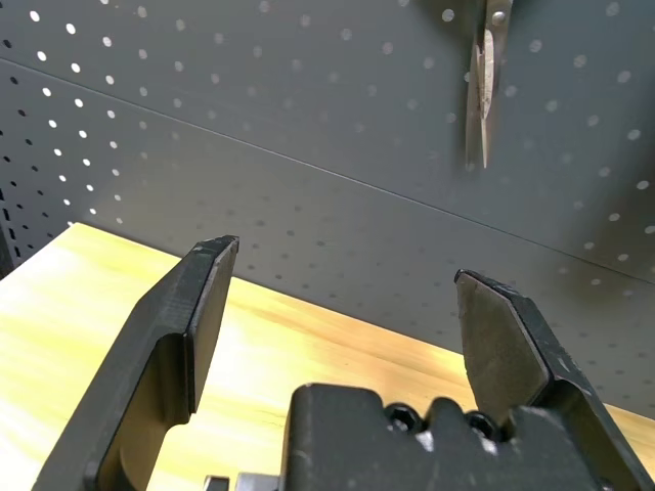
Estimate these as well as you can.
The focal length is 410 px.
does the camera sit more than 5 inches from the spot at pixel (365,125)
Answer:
Yes.
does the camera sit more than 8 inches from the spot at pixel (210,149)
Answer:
Yes.
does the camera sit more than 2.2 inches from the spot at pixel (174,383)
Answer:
Yes.
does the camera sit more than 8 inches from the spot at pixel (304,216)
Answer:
Yes.
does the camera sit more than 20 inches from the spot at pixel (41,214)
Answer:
No.
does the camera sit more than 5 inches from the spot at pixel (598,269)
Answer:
Yes.
